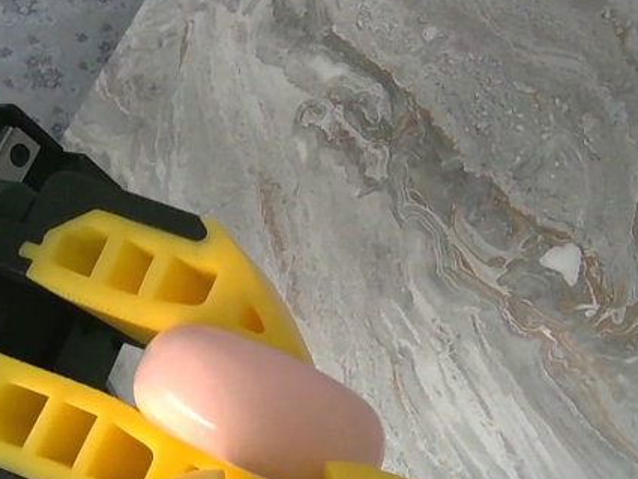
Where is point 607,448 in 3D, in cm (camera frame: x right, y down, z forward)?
(13.1, 9.6, 27.4)

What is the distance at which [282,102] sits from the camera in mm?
460

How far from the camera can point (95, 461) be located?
0.345 ft

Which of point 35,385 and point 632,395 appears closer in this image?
point 35,385

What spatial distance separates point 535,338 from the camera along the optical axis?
305 millimetres

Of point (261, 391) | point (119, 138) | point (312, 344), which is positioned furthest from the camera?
point (119, 138)

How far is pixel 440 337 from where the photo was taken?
0.334 meters

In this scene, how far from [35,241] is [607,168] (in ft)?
0.926

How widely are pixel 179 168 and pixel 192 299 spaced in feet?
1.332

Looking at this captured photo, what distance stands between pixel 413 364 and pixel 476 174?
115 millimetres

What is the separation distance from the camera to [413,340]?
0.342m

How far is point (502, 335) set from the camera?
0.315 metres

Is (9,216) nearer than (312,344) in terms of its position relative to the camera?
Yes

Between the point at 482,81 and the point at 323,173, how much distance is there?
0.118 m

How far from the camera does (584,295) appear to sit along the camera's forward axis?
299mm

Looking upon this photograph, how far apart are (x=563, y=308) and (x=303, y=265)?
0.168 meters

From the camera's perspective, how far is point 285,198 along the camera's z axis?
16.93 inches

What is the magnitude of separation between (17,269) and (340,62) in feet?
1.167

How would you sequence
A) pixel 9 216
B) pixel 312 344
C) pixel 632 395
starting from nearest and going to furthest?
1. pixel 9 216
2. pixel 632 395
3. pixel 312 344

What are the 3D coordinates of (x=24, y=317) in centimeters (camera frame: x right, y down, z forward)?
(-7.5, 2.0, 14.2)

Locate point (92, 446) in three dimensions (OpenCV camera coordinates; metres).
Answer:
(-0.043, 0.039, 0.106)

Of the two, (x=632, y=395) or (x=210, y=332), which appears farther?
(x=632, y=395)

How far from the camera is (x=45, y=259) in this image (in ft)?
0.393
